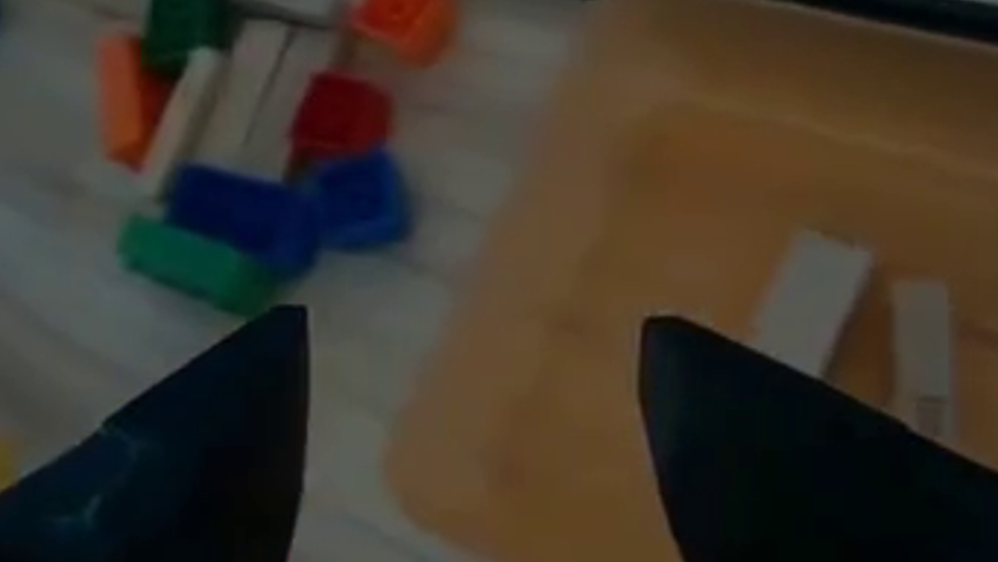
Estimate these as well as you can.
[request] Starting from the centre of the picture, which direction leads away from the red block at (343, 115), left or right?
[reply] right
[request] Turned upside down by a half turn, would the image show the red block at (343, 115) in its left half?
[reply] no
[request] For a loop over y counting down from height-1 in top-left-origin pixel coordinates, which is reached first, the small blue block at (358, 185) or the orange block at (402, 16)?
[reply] the small blue block
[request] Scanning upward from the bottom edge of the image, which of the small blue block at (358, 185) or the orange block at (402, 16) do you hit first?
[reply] the small blue block
